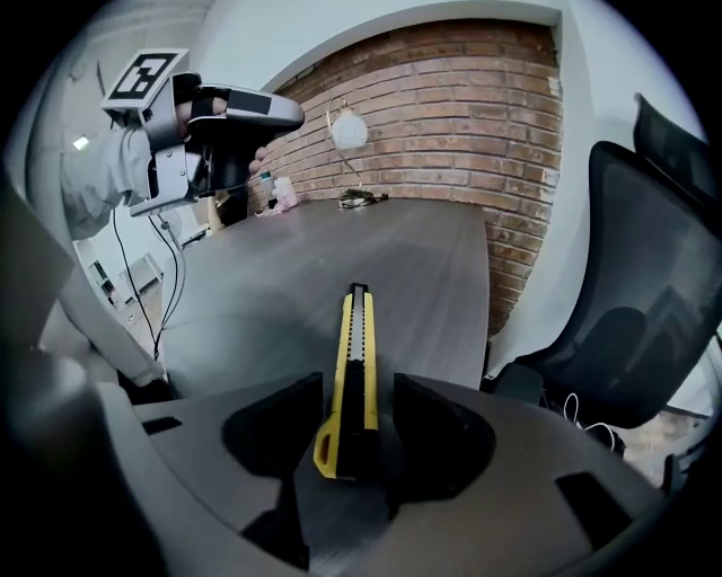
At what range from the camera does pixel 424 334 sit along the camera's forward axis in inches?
5.24

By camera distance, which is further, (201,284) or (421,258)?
(201,284)

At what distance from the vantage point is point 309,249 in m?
0.310

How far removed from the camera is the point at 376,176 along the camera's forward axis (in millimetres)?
634

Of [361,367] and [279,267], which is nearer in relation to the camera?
[361,367]

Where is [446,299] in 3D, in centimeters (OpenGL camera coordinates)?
(9.0, -0.9, -16.3)

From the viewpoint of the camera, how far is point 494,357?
0.646m

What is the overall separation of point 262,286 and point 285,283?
3.8 cm

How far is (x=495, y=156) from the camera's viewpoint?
36.7 cm

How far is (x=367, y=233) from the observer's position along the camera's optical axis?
33.9cm

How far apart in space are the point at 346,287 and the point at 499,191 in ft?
2.058

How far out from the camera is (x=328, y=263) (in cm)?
25.4

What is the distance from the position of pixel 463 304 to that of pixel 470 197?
563 millimetres

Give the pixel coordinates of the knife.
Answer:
[353,361]

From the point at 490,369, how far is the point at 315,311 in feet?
2.971

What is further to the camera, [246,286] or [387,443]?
[246,286]

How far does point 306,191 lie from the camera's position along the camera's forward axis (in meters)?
0.875

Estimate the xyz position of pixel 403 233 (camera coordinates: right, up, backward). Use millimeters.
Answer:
(89, 111, -318)
